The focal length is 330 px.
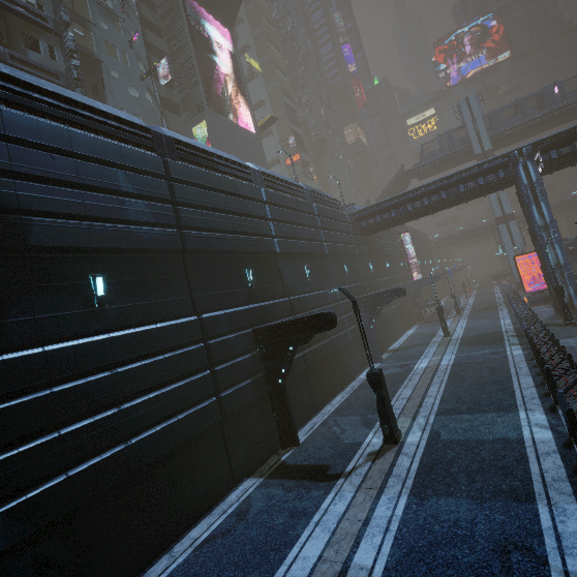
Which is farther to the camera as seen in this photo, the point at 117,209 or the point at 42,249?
the point at 117,209

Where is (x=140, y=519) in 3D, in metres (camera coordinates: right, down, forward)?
(-3.76, 5.88, 8.93)

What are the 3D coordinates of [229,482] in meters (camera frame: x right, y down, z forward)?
(-1.95, 6.44, 11.46)

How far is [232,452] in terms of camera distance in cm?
1186

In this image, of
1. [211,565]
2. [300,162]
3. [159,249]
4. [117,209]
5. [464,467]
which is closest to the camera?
[211,565]

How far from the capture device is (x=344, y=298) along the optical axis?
2283 cm

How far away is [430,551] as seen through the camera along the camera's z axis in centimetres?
668

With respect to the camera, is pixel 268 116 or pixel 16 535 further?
pixel 268 116

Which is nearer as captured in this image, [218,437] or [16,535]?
[16,535]

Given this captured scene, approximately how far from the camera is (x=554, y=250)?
2284 centimetres

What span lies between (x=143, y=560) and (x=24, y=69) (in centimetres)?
2522

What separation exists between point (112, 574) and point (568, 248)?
37868mm

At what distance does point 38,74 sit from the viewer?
20098 mm

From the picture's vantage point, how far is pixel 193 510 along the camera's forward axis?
10199 mm

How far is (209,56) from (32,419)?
181ft

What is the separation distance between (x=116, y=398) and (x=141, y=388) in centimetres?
71

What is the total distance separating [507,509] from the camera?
7.14 m

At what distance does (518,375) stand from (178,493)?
1409cm

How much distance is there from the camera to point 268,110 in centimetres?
6404

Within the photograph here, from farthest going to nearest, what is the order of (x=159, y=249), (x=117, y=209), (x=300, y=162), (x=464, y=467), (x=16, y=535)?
(x=300, y=162) > (x=159, y=249) > (x=117, y=209) > (x=464, y=467) > (x=16, y=535)

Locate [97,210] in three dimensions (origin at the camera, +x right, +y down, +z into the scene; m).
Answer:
(-5.43, -2.27, 9.67)

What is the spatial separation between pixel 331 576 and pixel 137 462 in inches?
212

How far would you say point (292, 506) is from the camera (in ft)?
31.4
